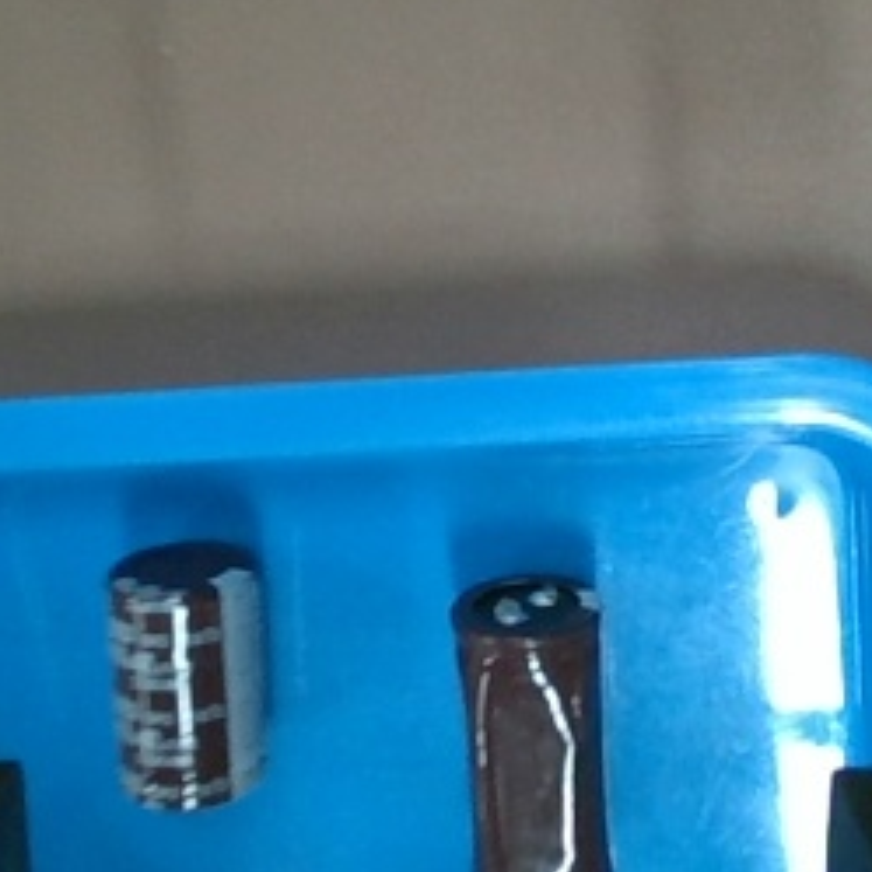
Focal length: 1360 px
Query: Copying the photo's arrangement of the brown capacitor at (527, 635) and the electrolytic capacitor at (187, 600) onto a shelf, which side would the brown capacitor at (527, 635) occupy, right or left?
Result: Right
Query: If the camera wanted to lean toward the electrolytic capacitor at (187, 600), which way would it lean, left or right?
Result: Left
